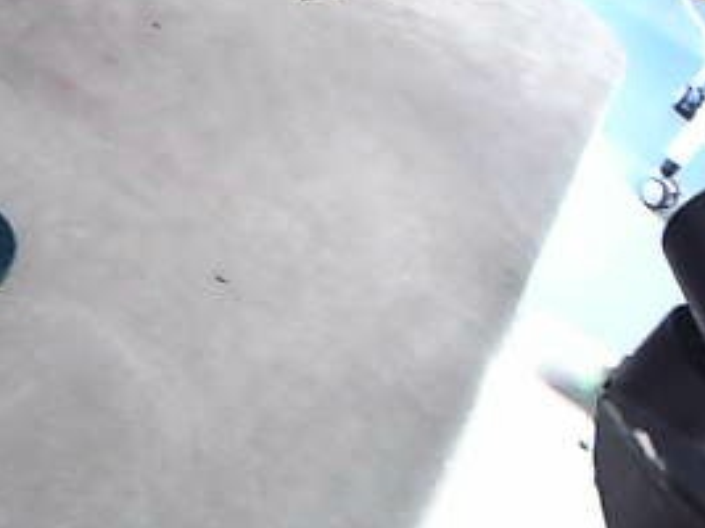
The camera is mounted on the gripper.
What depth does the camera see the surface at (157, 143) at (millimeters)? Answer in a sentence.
Measured from the camera, the surface at (157, 143) is 588 millimeters away.

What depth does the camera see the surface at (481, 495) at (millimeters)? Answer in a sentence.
Measured from the camera, the surface at (481, 495) is 530 millimeters away.

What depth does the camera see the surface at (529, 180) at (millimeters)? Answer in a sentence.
Measured from the camera, the surface at (529, 180) is 736 millimeters away.

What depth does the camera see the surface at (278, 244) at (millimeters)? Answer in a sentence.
Measured from the camera, the surface at (278, 244) is 580 millimeters away.

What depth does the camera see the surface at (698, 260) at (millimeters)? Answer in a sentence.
Measured from the camera, the surface at (698, 260) is 548 millimeters away.

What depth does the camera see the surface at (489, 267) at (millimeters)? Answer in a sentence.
Measured from the camera, the surface at (489, 267) is 650 millimeters away.

